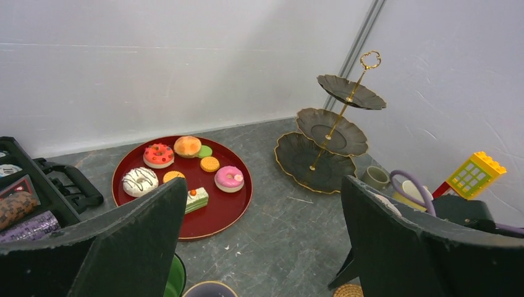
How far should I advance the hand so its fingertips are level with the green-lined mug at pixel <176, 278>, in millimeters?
That'd be 16 mm.
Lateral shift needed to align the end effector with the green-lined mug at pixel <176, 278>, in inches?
Something like 4.8 in left.
